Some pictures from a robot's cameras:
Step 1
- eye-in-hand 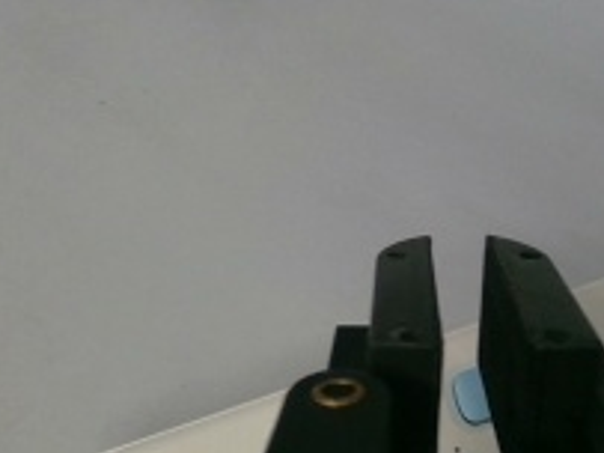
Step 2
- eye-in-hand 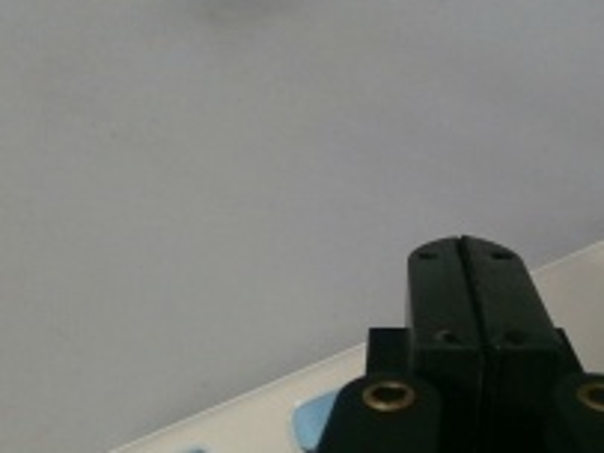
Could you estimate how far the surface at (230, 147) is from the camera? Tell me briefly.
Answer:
The surface at (230, 147) appears at a camera distance of 24cm.
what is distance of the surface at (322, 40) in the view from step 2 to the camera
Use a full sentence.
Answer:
The distance between the lens and the surface at (322, 40) in the view from step 2 is 25cm.
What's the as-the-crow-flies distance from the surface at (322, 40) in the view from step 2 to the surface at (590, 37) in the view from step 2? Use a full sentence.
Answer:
The vector from the surface at (322, 40) in the view from step 2 to the surface at (590, 37) in the view from step 2 has a length of 10cm.
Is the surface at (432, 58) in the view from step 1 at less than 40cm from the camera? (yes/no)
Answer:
Yes
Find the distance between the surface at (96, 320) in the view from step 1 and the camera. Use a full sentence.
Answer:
The image puts the surface at (96, 320) in the view from step 1 at a depth of 21cm.
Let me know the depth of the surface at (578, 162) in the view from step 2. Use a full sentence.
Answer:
Looking through the camera, the surface at (578, 162) in the view from step 2 is about 19cm away.
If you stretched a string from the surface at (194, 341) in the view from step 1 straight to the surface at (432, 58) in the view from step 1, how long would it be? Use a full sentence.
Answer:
In the real scene, the surface at (194, 341) in the view from step 1 and the surface at (432, 58) in the view from step 1 are separated by 11cm, point to point.
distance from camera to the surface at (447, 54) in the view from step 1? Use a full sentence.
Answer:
Looking through the camera, the surface at (447, 54) in the view from step 1 is about 20cm away.
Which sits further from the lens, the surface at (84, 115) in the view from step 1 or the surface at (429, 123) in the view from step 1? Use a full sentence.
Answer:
Measured from the camera, the farther of the surface at (429, 123) in the view from step 1 and the surface at (84, 115) in the view from step 1 is the surface at (84, 115) in the view from step 1.
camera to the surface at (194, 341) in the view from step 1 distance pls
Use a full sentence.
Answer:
The z-distance from the camera to the surface at (194, 341) in the view from step 1 is 19cm.
